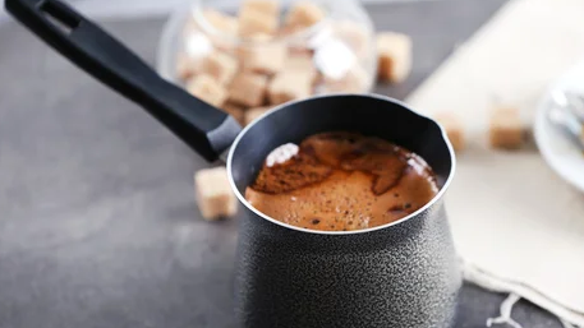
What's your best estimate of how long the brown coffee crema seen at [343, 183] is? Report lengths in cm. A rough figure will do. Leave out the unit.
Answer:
7
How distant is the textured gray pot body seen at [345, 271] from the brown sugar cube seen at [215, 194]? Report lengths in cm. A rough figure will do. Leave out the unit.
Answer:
12
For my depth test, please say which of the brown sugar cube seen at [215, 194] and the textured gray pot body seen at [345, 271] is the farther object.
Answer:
brown sugar cube
